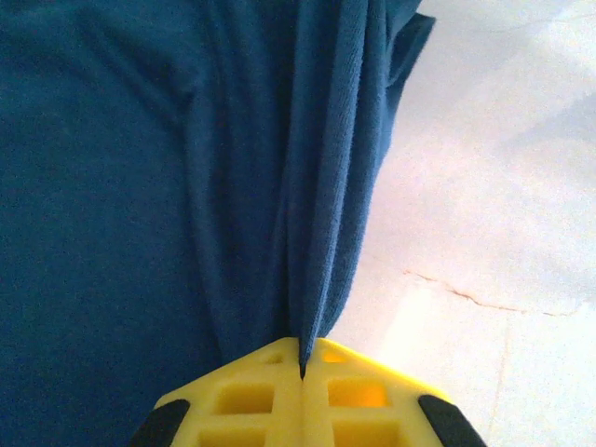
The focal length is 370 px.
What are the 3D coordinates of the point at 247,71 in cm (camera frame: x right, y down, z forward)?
(-1.8, -5.3, 12.8)

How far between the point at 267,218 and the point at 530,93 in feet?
0.562

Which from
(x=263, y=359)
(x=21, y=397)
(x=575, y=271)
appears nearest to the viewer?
(x=263, y=359)

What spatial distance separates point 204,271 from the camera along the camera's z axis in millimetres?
113

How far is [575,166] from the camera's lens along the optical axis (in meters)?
0.190

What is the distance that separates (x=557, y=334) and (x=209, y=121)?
170 mm

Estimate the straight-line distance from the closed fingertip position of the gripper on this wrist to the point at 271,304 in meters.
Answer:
0.019

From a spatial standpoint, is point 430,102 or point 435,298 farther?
point 430,102

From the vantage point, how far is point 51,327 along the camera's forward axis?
0.107 m

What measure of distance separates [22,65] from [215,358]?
117 mm

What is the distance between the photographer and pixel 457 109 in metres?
0.178

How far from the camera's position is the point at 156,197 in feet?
0.395

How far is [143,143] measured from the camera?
4.88 inches

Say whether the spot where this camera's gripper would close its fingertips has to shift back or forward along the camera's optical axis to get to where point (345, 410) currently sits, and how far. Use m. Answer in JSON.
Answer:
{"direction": "back", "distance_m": 0.033}

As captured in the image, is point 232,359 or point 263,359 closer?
point 263,359

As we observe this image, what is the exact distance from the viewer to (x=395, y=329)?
14.0 cm

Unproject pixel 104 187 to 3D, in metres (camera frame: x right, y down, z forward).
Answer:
(-0.064, -0.012, 0.119)

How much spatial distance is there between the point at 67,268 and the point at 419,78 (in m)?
0.168

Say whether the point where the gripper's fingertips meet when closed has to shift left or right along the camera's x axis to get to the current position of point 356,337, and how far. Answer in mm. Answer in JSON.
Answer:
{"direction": "right", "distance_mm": 20}

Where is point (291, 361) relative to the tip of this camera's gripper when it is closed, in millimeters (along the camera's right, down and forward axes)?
(-3, -5, -15)

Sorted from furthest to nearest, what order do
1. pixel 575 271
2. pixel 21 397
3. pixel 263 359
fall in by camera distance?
1. pixel 575 271
2. pixel 21 397
3. pixel 263 359

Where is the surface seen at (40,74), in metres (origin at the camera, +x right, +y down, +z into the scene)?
(-0.088, -0.050, 0.123)

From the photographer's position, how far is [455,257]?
0.156 metres

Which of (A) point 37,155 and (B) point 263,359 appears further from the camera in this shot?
(A) point 37,155

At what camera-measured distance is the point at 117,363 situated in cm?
10.8

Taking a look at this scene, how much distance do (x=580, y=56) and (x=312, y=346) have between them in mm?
248

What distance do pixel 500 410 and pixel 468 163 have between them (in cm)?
10.6
